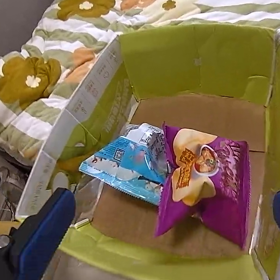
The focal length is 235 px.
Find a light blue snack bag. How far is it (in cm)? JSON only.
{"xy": [126, 166], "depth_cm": 26.5}
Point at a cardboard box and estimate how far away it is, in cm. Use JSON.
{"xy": [198, 55], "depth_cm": 34.3}
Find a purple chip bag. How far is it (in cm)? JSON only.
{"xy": [206, 177], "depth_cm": 21.1}
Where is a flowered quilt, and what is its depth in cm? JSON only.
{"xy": [210, 17], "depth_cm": 90.5}
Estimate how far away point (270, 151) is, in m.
0.277
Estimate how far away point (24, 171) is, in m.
1.128
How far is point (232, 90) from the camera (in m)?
0.362
